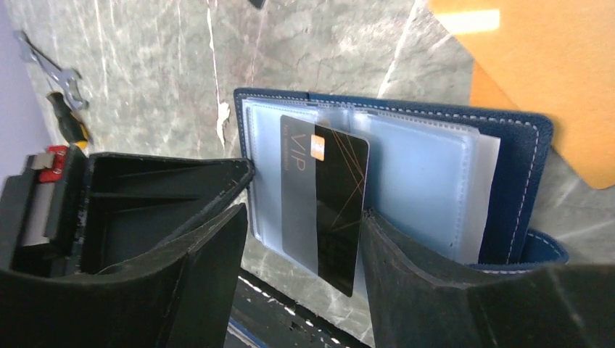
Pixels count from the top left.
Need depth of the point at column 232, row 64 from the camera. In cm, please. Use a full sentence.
The z-distance from the camera to the point at column 232, row 64 is 19.1 cm.
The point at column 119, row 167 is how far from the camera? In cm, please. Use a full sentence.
The range from the camera to the point at column 119, row 167 is 16.1 cm.
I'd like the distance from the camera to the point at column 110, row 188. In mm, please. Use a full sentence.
The z-distance from the camera to the point at column 110, row 188 is 160 mm.
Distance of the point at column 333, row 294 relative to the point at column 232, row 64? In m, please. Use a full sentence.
The straight-line distance between the point at column 232, row 64 and the point at column 333, row 294 is 0.155 m.
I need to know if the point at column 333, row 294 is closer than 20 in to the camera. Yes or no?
Yes.
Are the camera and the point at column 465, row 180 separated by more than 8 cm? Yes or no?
Yes.
